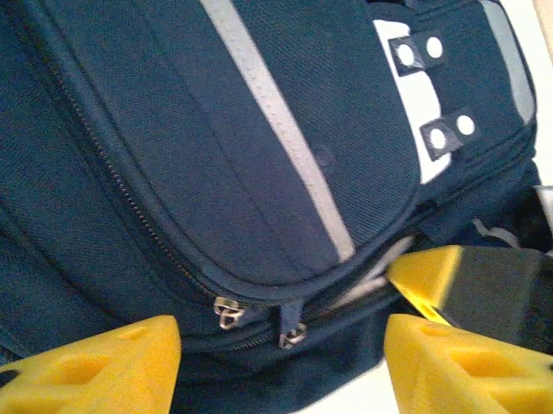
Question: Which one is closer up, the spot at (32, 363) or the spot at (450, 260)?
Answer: The spot at (32, 363)

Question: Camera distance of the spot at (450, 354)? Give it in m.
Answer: 0.069 meters

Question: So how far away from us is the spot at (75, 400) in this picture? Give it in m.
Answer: 0.056 meters

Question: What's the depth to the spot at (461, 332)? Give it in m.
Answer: 0.078 meters

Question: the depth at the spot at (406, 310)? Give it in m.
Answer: 0.187 meters

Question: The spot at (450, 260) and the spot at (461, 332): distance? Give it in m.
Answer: 0.097 meters

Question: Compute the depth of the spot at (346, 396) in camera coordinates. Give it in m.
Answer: 0.213 meters

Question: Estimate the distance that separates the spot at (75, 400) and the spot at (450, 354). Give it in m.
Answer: 0.071 meters

